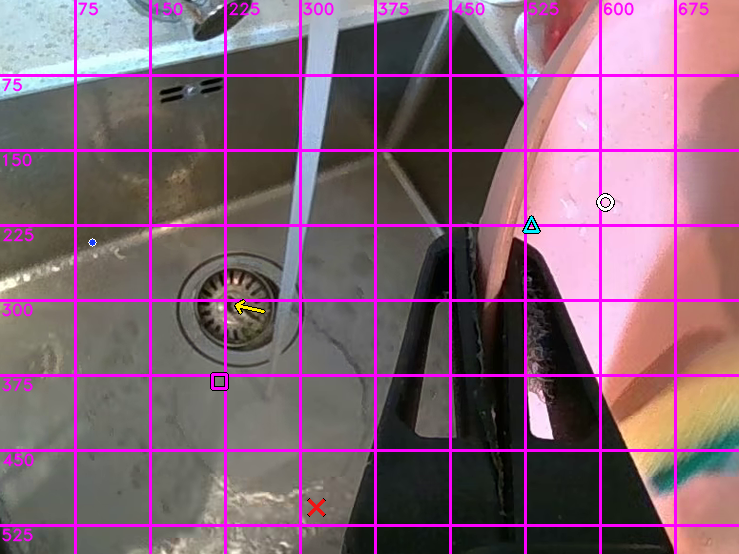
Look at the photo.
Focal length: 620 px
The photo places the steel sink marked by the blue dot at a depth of 56 centimetres.
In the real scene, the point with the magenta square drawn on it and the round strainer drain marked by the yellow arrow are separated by 7 centimetres, point to point.
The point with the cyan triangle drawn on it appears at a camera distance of 15 centimetres.
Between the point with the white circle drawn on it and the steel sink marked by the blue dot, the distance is 50 centimetres.
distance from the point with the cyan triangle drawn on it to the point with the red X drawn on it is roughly 43 centimetres
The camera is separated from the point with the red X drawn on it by 52 centimetres.
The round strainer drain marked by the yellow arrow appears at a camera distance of 58 centimetres.
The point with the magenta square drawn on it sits 54 centimetres from the camera.
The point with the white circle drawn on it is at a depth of 16 centimetres.
